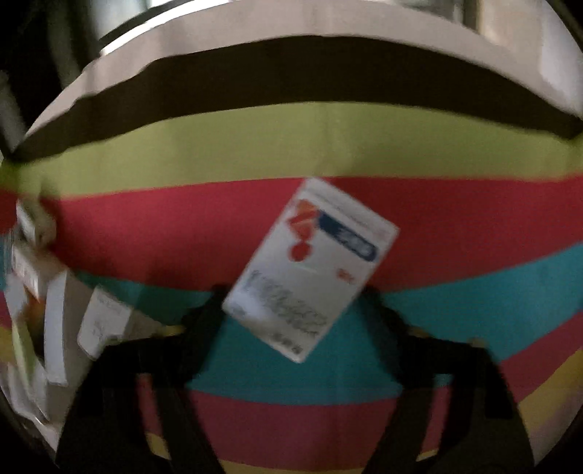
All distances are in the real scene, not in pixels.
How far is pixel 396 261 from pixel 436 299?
3.6cm

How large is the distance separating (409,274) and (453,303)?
0.119 ft

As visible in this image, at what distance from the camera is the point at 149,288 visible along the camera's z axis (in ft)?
0.45

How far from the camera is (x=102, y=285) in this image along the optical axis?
0.14m

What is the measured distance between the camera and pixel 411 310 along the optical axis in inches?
4.26

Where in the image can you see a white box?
(309, 269)

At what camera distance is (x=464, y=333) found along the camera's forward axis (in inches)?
3.72

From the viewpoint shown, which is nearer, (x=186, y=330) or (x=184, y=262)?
(x=186, y=330)

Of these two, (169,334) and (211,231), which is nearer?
(169,334)

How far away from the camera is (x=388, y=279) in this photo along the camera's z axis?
0.11m

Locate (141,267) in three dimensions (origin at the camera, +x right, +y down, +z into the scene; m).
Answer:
(-0.113, 0.027, 0.141)

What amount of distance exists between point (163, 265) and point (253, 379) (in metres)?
0.10

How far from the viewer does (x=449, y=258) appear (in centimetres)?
10.8

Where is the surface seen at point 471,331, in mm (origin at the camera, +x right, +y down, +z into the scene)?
(109, 61, 93)

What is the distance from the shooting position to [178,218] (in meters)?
0.14

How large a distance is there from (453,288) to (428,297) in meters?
0.02

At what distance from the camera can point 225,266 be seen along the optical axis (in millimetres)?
130

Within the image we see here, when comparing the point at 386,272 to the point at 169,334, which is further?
the point at 386,272

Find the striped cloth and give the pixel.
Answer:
[292, 142]
